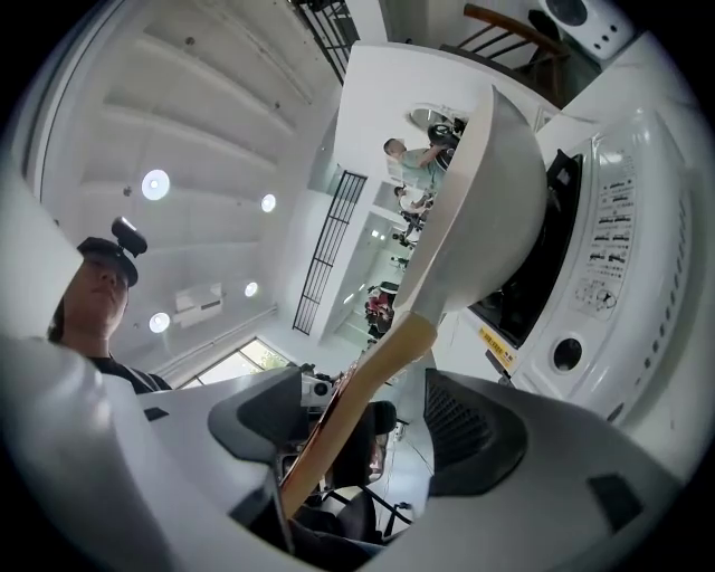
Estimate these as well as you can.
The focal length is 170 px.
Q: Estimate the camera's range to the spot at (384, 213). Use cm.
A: Maybe 472.0 cm.
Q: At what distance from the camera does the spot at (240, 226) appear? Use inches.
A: Looks like 175.2 in.
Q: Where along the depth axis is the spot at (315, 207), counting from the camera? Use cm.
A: I'd say 518.4 cm.
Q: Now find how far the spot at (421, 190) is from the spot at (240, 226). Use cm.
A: Somewhere around 516.2 cm.
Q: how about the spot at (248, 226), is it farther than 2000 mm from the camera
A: yep
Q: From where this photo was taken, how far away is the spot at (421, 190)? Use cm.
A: That's 327.6 cm.
